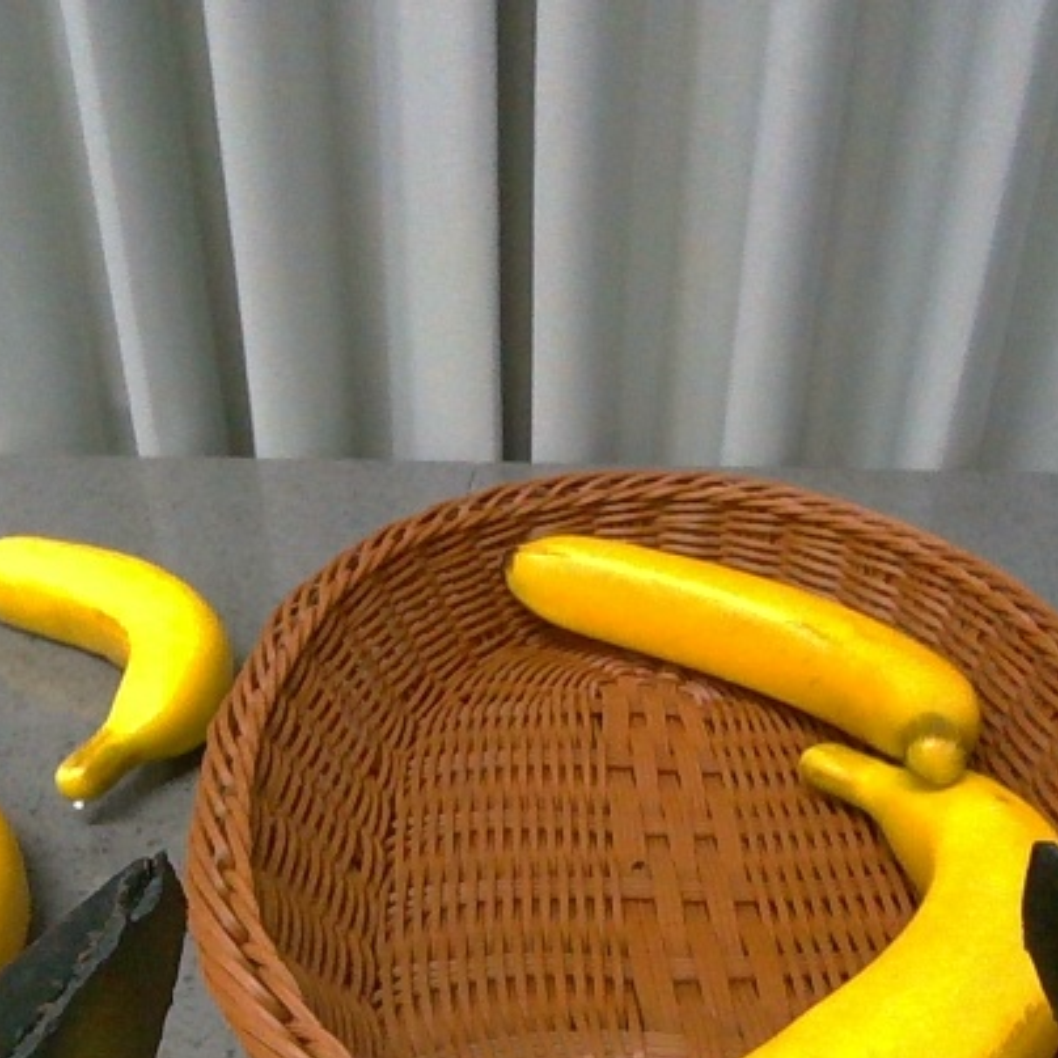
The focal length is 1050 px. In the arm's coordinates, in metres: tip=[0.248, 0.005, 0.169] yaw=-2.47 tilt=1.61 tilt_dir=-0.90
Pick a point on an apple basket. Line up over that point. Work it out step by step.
Apple basket: pixel (519, 875)
Spot straight below the gripper: below the picture
Offset right in the picture ~ -0.002 m
Offset up in the picture ~ 0.164 m
Picture right, in the arm's axes = (cos(yaw), sin(yaw)) = (cos(-2.47), sin(-2.47)) = (-0.783, -0.622)
Picture up, in the arm's axes = (-sin(yaw), cos(yaw)) = (0.622, -0.783)
Move = offset right * picture right + offset up * picture up = -0.002 * (-0.783, -0.622) + 0.164 * (0.622, -0.783) = (0.104, -0.127) m
Target = tip + move = (0.248, 0.005) + (0.104, -0.127) = (0.352, -0.122) m
Distance to move = sqrt(0.104**2 + (-0.127)**2) = 0.164 m
Lined up to begin with (within 0.02 m)? 0.164 >= 0.02, so no
